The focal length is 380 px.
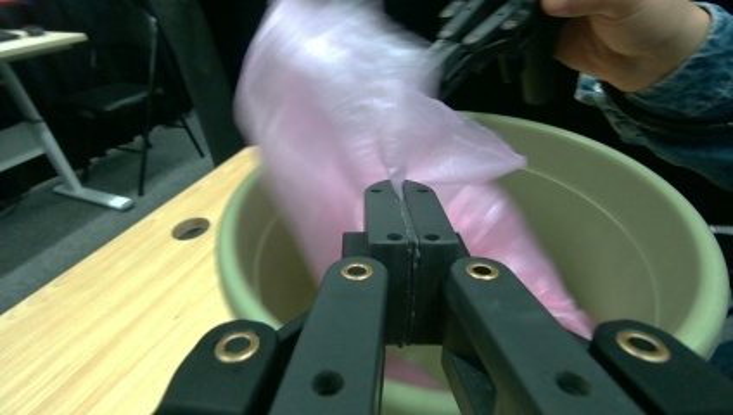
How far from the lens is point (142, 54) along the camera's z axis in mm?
2118

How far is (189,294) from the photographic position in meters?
0.406

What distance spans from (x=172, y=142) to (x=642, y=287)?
2.519 meters

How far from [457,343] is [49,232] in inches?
81.89

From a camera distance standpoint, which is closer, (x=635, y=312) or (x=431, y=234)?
(x=431, y=234)

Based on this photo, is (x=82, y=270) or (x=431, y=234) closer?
(x=431, y=234)

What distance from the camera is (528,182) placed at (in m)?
0.255

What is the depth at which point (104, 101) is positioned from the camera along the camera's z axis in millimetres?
1700

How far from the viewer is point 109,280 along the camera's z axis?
43.1 centimetres

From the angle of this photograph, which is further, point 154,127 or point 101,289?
point 154,127

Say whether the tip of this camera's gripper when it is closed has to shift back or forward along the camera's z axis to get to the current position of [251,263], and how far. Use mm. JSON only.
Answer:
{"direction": "forward", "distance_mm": 67}

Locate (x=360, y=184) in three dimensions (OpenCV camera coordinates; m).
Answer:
(-0.002, -0.009, 0.136)

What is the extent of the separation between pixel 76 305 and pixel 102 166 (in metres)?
2.062

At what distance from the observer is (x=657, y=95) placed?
26.6 cm

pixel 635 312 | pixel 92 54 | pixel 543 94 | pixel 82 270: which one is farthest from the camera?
pixel 92 54

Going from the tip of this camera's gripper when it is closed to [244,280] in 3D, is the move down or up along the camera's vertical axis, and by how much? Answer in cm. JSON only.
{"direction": "down", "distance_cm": 2.2}

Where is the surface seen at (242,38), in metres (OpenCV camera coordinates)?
(-0.466, -0.636, 1.404)

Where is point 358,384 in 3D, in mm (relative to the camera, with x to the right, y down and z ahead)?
(-1, 23, 49)

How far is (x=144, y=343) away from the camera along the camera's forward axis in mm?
358

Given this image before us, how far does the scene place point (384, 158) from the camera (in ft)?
0.442

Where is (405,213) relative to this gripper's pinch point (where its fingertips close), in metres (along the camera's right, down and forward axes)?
(0.001, -0.006, -0.015)

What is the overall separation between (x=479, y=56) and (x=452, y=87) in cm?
2.3

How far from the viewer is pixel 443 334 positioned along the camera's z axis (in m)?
0.083

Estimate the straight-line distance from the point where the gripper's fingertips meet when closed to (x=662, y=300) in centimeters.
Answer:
12.7

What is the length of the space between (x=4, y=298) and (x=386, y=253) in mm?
1793

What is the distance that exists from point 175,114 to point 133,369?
235.2 cm

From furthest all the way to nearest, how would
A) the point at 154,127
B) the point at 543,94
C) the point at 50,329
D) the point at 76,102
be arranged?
the point at 154,127
the point at 76,102
the point at 50,329
the point at 543,94
